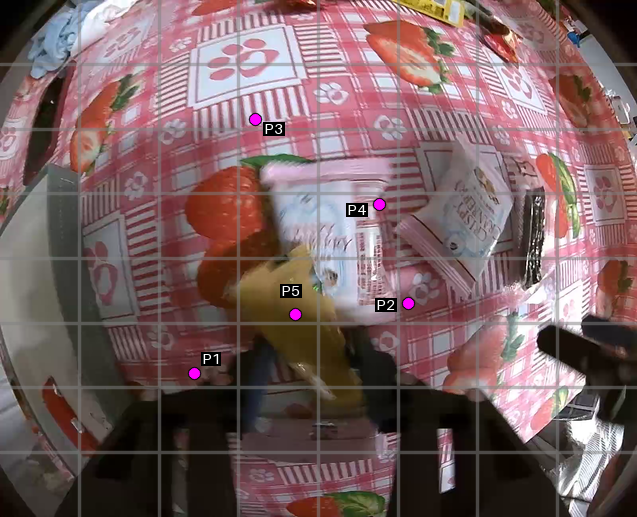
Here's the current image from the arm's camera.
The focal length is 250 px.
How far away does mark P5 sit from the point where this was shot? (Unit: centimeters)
9.3
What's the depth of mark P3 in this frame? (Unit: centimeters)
10.4
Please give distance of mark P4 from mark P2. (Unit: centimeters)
5.0
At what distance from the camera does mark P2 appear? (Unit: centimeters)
11.3
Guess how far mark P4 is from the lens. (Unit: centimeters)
10.8
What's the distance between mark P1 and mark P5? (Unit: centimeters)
7.1
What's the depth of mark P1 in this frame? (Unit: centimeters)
11.3
